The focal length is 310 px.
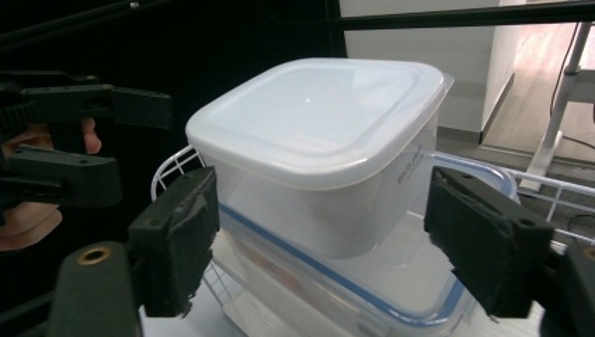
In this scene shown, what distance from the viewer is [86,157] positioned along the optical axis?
0.129 m

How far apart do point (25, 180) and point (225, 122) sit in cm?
9.1

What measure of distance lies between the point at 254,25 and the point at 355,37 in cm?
59.4

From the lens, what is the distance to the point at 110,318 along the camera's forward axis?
4.7 centimetres

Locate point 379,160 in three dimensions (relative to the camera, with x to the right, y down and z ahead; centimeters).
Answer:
(2.7, -0.2, 9.8)

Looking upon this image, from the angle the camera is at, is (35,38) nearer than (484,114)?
Yes

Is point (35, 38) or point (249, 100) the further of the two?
point (35, 38)

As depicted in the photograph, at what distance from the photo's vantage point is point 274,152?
120mm

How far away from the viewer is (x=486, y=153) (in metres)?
1.532

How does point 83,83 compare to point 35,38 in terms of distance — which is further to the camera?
point 35,38

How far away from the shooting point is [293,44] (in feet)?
4.503

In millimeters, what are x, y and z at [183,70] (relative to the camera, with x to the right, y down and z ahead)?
(-447, -381, 1193)

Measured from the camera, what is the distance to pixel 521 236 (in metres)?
0.062

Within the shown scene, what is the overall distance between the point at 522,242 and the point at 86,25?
1.177m

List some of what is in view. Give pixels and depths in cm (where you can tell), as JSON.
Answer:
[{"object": "box", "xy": [393, 280], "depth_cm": 14.4}, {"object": "tub", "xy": [315, 148]}]

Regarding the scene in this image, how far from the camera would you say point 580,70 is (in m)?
1.204

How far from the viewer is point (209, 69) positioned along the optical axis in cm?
127.4

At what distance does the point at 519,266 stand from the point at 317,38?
136.1 cm
